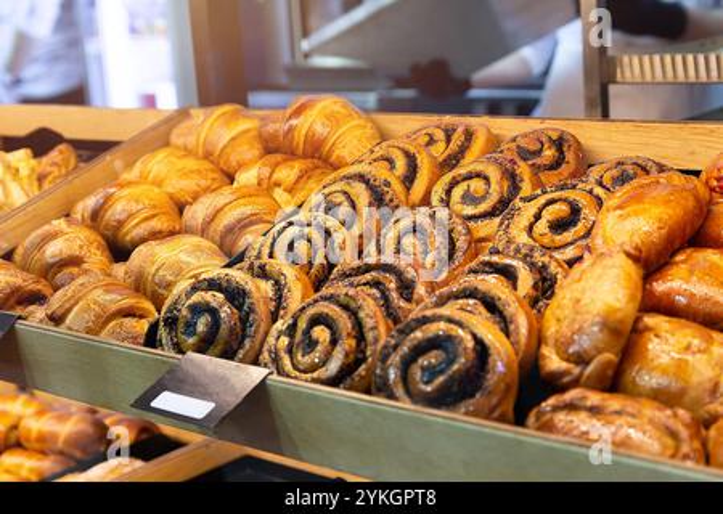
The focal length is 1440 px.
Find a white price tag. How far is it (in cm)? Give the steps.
Pixel: (182, 405)
Opposite edges: (153, 400), (211, 410)
Apparent span = sqrt((211 - 153)**2 + (410 - 400)**2) = 59 px
Physical span ~ 4.3 cm
Distance = focal length * physical span / apparent span = 1440 * 4.3 / 59 = 104.9 cm
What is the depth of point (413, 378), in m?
0.991
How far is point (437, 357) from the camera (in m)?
0.984
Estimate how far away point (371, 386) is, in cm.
103.5
